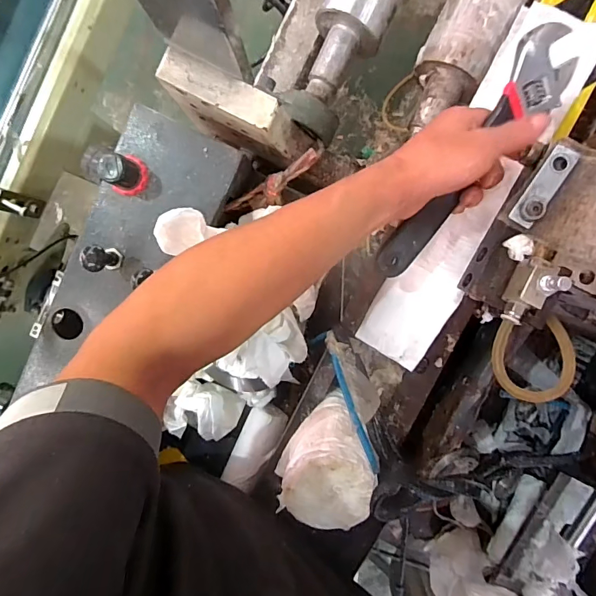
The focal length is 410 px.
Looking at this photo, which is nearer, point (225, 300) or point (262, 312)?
point (225, 300)

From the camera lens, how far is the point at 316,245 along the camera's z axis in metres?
0.291

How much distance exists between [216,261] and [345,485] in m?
0.216

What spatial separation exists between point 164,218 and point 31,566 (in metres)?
0.262

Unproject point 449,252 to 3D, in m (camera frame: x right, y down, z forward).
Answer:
(0.144, -0.043, 0.390)

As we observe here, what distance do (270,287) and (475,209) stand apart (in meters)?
0.226

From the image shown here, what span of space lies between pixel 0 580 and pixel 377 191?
0.283 m

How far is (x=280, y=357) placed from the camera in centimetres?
42.0

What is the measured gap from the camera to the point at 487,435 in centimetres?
58.0

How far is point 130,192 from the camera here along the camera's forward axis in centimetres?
38.3

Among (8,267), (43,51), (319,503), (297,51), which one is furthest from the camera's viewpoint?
(8,267)

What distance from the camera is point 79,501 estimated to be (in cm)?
17.6

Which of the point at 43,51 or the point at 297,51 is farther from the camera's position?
the point at 43,51

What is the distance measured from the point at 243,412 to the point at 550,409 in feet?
1.413

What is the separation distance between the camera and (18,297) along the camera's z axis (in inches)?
26.21

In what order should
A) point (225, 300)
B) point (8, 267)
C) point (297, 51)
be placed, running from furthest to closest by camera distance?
1. point (8, 267)
2. point (297, 51)
3. point (225, 300)

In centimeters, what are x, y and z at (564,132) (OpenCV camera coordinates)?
(24.9, -15.5, 38.4)

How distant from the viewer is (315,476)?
0.345m

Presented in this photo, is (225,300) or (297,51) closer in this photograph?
(225,300)

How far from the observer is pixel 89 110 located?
2.093ft

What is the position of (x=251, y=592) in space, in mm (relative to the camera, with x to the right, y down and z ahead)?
(-29, 185, 259)

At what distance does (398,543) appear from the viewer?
62.3 centimetres

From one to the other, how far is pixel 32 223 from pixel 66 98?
0.635 ft
